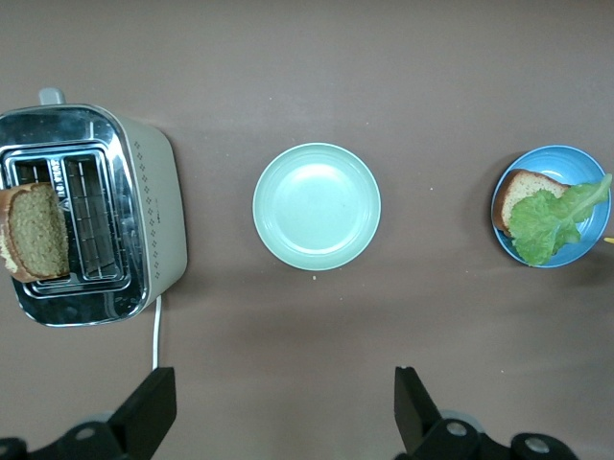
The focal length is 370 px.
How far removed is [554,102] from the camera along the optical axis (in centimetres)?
59.3

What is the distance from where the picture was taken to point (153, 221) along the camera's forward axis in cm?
45.5

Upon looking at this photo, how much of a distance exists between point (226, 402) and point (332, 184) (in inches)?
16.33

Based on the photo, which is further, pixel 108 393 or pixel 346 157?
pixel 108 393

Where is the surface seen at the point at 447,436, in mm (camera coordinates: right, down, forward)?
(37, 55, 101)

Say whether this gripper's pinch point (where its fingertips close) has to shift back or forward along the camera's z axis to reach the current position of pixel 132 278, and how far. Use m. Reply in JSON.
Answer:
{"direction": "forward", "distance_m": 0.259}

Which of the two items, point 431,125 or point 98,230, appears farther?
point 431,125

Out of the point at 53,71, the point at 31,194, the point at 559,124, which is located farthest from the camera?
the point at 559,124

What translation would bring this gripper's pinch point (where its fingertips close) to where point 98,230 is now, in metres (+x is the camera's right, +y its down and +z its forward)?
(-0.235, -0.066, 0.263)

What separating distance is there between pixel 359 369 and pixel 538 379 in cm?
32.7

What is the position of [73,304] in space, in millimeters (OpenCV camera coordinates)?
(-270, 80, 420)

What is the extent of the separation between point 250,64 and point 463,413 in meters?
0.696

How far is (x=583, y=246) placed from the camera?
611 mm

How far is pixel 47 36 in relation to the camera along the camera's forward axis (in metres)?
0.546

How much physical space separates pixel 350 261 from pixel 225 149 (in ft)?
0.879

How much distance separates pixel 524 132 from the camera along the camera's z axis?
59.8 centimetres

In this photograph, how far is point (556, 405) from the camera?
2.199 ft

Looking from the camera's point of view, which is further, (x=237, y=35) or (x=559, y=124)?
(x=559, y=124)

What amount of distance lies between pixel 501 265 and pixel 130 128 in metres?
0.596

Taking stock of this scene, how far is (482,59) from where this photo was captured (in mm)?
579

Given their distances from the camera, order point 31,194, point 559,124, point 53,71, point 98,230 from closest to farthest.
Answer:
point 31,194, point 98,230, point 53,71, point 559,124

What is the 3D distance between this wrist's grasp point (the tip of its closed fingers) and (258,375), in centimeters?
51.2

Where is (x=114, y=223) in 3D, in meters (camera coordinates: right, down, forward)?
(-0.218, -0.011, 0.412)

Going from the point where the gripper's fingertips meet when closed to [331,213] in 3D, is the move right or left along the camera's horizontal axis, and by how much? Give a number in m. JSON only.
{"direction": "right", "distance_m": 0.044}

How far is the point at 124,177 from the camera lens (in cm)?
40.6

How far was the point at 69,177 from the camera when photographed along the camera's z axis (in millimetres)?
405

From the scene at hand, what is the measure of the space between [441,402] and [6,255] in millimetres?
672
